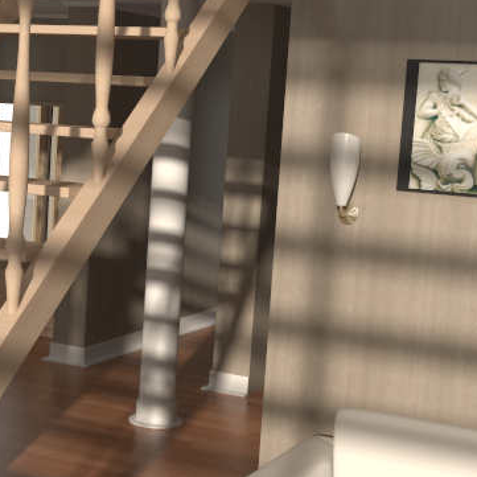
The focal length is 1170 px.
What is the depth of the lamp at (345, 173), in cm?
445.0
